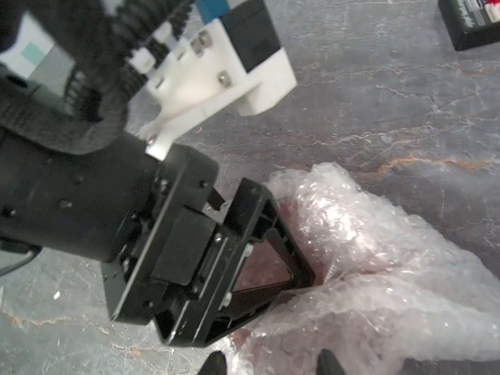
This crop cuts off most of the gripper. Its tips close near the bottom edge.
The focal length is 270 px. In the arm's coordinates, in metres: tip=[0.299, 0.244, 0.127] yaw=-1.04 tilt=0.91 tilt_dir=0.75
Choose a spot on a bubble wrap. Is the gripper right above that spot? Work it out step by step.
Bubble wrap: pixel (408, 298)
Spot straight below the gripper: (316, 359)
Offset right in the picture ≈ 0.050 m
Offset up in the picture ≈ 0.023 m
Picture right, in the arm's axes = (cos(yaw), sin(yaw)) = (cos(-1.04), sin(-1.04)) = (0.506, -0.862)
Picture up, in the arm's axes = (-sin(yaw), cos(yaw)) = (0.862, 0.506)
Move = offset right * picture right + offset up * picture up = 0.050 * (0.506, -0.862) + 0.023 * (0.862, 0.506) = (0.045, -0.031) m
Target = tip + move = (0.299, 0.244) + (0.045, -0.031) = (0.344, 0.213) m
Length of the move = sqrt(0.045^2 + (-0.031)^2) = 0.055 m
Lined up (within 0.02 m)? 0.055 >= 0.02, so no
